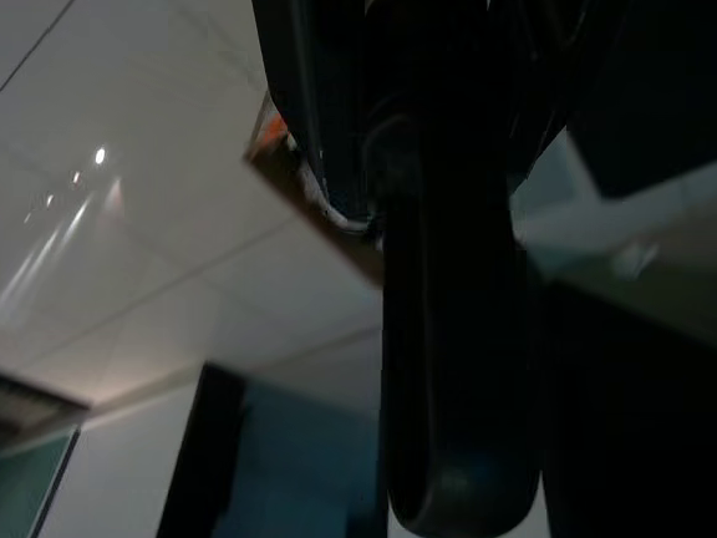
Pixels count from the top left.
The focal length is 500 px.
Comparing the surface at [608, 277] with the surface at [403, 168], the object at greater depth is the surface at [608, 277].
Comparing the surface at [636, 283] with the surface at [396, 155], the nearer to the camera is the surface at [396, 155].
